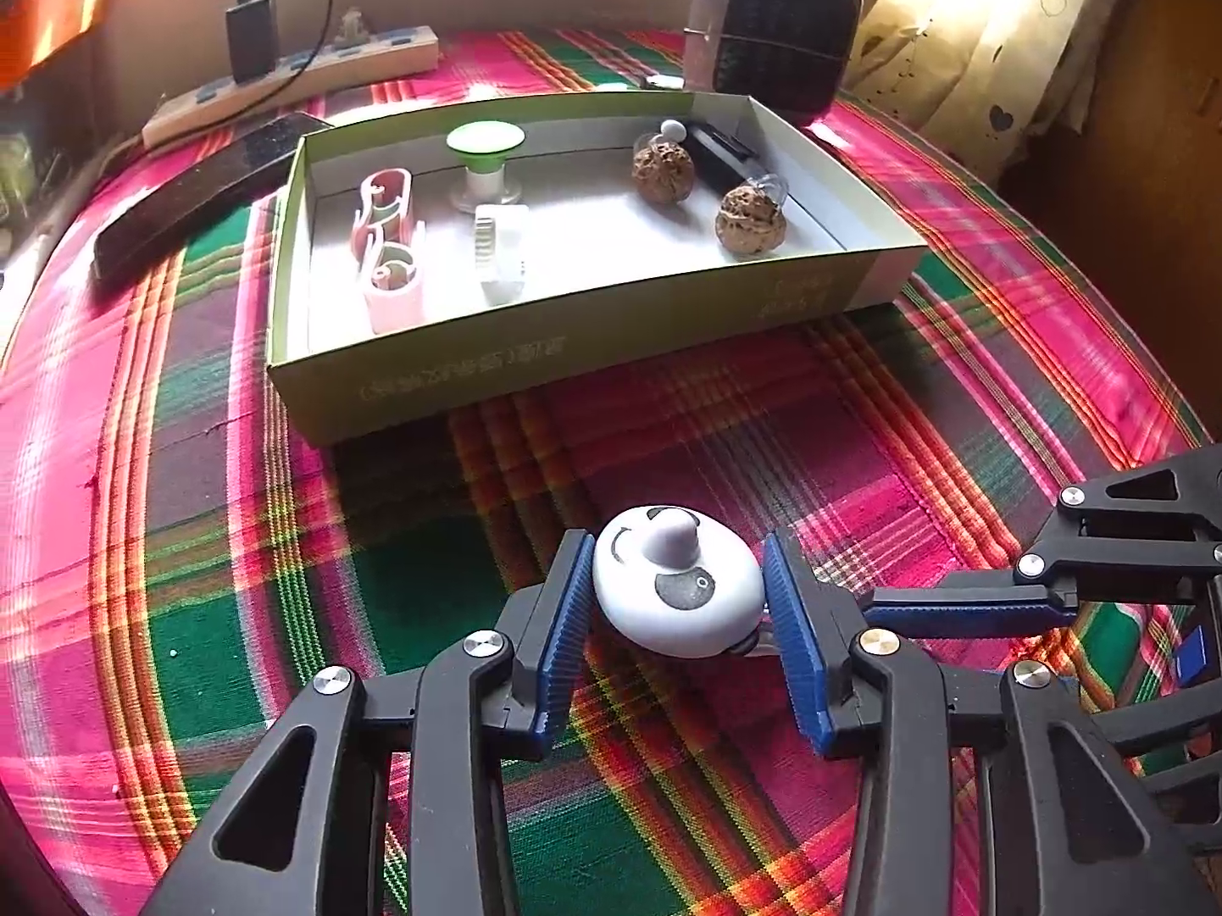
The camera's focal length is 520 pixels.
distance from the green box at column 346, row 386 to the white panda-shaped gadget at column 675, row 577? A rough figure will do.
Answer:
About 93 mm apart.
Let me know the depth of the white panda-shaped gadget. A rough figure will do.
Answer:
About 105 mm from the camera.
gripper aperture needed for the white panda-shaped gadget? A rough figure will do.
Answer:
Best guess: 36 mm.
The green box and the power strip: which of them is farther from the lens?
Answer:
The power strip, it's more distant.
